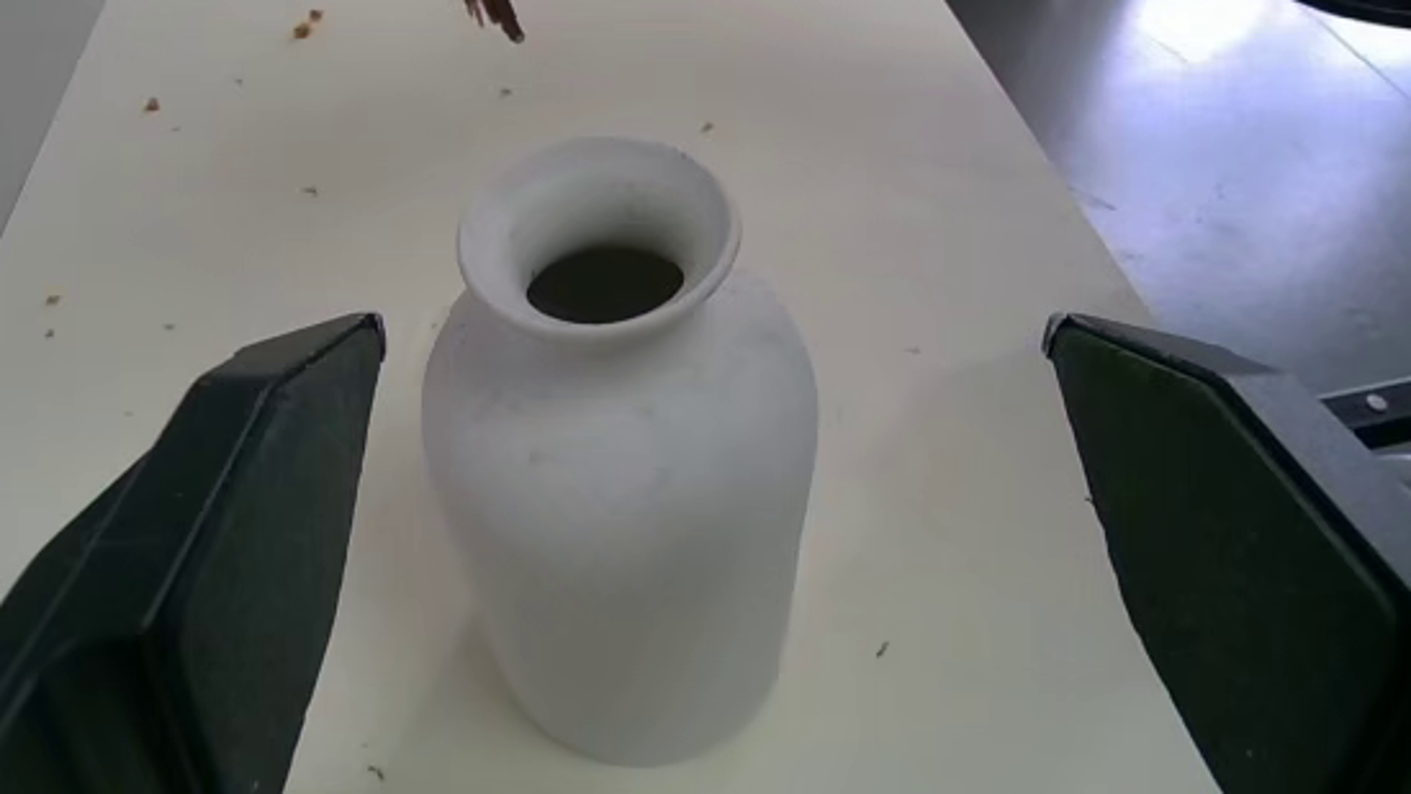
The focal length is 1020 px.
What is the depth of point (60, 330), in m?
0.342
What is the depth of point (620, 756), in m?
0.229
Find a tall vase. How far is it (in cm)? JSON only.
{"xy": [623, 412], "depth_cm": 16.0}
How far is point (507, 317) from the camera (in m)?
0.153
